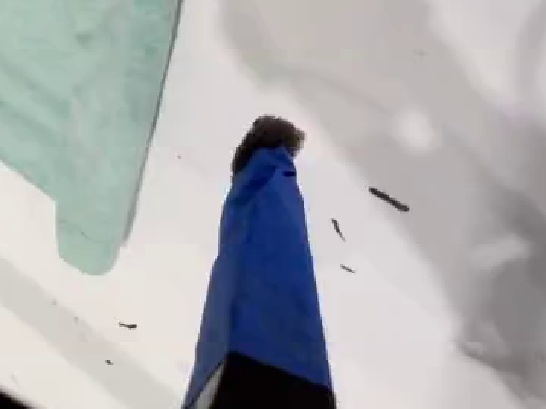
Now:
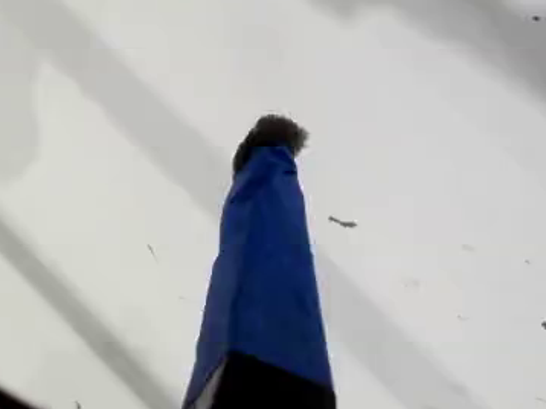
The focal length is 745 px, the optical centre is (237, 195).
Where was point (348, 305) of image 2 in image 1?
[144, 368]
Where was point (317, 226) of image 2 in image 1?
[106, 303]
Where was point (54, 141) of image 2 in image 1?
out of view
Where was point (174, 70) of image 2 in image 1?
out of view
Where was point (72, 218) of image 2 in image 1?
out of view
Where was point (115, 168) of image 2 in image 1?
out of view
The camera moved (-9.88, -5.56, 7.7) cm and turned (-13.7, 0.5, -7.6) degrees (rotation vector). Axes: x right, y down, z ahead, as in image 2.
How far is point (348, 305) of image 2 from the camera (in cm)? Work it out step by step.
Same point in image 1: (144, 368)
Lens distortion: small
Corrected for the turn = (144, 368) rotated by (13.7, -0.5, 7.6) degrees = (130, 174)
Disparity in x = 130 − 348 = -218 px
Pixels from centre = 130 − 237 = -107 px
Depth = (focal length × move right − pixels from centre × move ahead) / disparity = (745 × (-9.88) − (-107) × 7.7) / (-218) = (-7360.6 − (-823.9)) / (-218) = -6536.7 / (-218) = 30.0 cm
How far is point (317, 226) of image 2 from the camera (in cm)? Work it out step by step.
Same point in image 1: (106, 303)
Lens distortion: small
Corrected for the turn = (106, 303) rotated by (13.7, -0.5, 7.6) degrees = (98, 106)
Disparity in x = 98 − 317 = -219 px
Pixels from centre = 98 − 237 = -139 px
Depth = (focal length × move right − pixels from centre × move ahead) / disparity = (745 × (-9.88) − (-139) × 7.7) / (-219) = (-7360.6 − (-1070.3)) / (-219) = -6290.3 / (-219) = 28.7 cm
